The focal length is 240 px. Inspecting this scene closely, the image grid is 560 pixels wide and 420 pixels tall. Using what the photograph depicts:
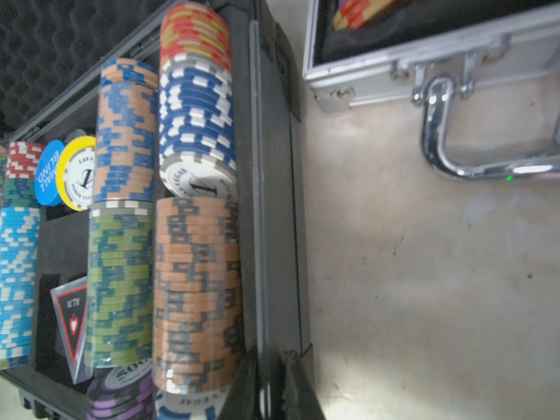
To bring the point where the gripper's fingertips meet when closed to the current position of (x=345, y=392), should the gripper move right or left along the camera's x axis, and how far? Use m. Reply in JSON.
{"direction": "right", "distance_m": 0.033}

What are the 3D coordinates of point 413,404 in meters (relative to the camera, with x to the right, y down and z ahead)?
(0.057, 0.077, 0.099)

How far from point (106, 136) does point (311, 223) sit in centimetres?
11.8

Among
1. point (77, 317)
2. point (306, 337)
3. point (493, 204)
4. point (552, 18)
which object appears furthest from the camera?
point (77, 317)

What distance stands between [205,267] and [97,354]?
7.7 cm

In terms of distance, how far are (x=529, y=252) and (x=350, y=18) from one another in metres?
0.107

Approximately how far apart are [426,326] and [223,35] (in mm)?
147

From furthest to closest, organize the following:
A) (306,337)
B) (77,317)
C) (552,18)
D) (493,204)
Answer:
(77,317), (306,337), (493,204), (552,18)

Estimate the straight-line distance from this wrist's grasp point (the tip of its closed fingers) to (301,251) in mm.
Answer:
45

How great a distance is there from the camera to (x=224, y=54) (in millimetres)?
104

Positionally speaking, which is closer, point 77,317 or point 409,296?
point 409,296

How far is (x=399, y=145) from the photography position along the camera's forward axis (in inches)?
4.47

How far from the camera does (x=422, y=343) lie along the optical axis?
0.329 ft

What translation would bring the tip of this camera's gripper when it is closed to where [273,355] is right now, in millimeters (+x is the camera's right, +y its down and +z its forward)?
(-1, -5, -10)

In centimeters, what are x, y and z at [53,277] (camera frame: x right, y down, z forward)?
(-18.1, 5.0, 18.1)

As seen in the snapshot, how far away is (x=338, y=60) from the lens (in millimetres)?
102

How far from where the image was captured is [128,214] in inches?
4.67

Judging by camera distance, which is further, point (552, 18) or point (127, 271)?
point (127, 271)

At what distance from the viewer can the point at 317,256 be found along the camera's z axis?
0.413 ft

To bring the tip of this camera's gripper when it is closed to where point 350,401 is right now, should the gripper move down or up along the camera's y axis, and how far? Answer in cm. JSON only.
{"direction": "down", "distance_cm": 3.2}

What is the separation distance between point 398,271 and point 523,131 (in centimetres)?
6.9

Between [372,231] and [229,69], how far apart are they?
0.095 metres

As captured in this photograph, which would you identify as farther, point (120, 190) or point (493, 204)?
point (120, 190)

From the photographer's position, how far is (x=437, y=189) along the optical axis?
10.4 cm

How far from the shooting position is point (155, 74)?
13.4 centimetres

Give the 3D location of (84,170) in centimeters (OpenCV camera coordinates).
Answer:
(-13.4, -2.5, 16.0)

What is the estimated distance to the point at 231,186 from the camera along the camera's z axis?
98mm
